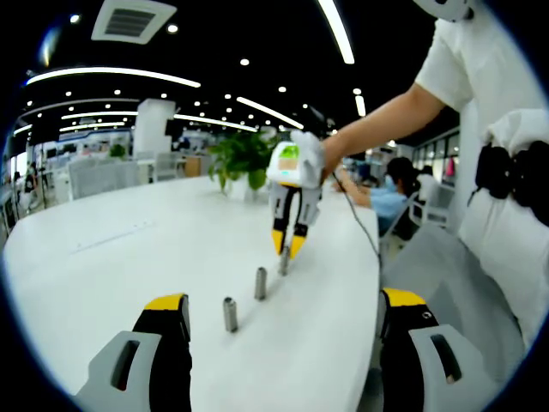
> How much more remote from the camera is pixel (x=229, y=119) than pixel (x=196, y=279)?
5257 millimetres
> Does the camera see pixel (x=224, y=233) from a shorter distance than pixel (x=206, y=124)? True or false?
True
> Estimate the camera's range to pixel (x=273, y=194).
309 millimetres
> Which of these two is further from the camera: pixel (x=435, y=166), pixel (x=162, y=337)?
Pixel (x=435, y=166)
> For the log: distance between pixel (x=196, y=279) and pixel (x=206, y=124)?
6432 millimetres
> what is distance between pixel (x=273, y=194) and pixel (x=229, y=119)
6303 millimetres
